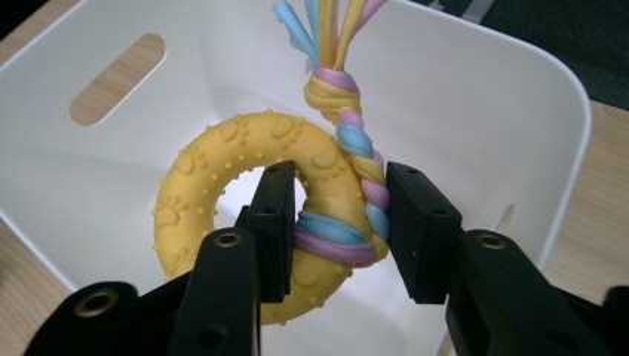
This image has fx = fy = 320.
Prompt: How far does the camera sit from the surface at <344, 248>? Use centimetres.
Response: About 8.1cm

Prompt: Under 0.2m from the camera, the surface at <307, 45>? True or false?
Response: True

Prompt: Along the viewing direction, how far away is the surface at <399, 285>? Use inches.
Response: About 9.4in

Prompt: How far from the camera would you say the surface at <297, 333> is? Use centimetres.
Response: About 23.4cm

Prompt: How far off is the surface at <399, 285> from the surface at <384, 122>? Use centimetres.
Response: About 12.1cm

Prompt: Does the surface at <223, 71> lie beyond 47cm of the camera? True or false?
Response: False

